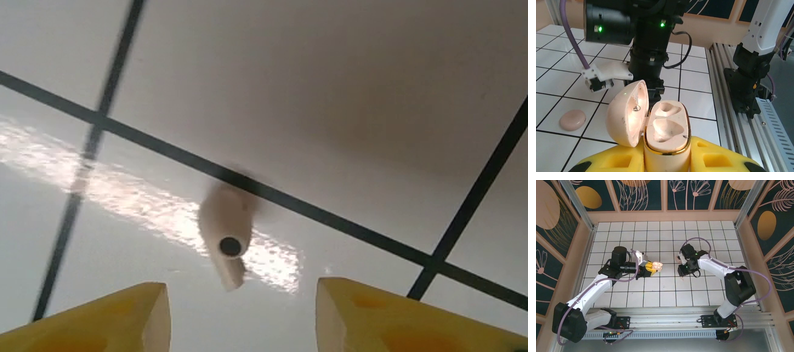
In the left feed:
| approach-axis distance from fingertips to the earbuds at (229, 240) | 0.03 m |
